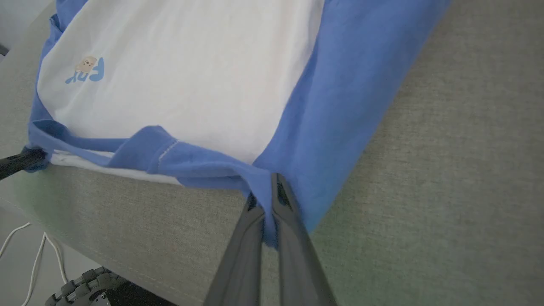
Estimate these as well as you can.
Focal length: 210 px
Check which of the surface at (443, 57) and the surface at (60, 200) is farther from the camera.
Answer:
the surface at (60, 200)
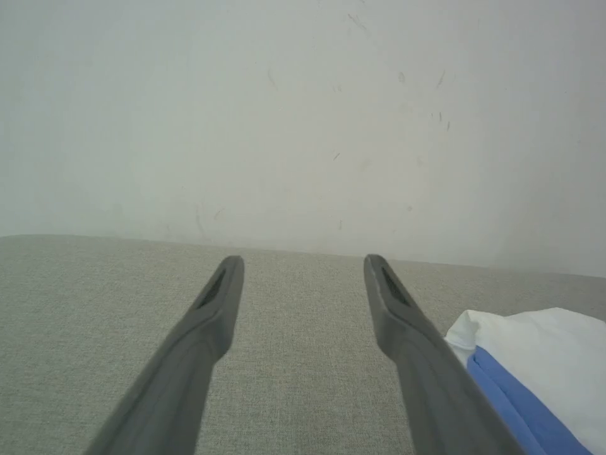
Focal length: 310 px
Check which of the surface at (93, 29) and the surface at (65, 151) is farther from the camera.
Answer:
the surface at (65, 151)
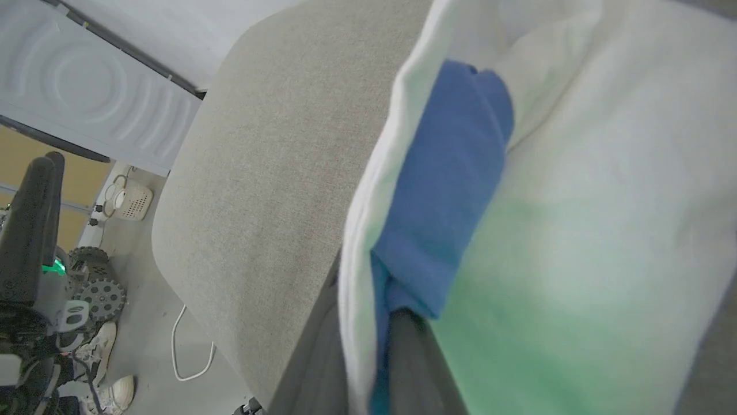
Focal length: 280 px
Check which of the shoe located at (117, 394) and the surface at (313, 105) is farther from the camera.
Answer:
the shoe located at (117, 394)
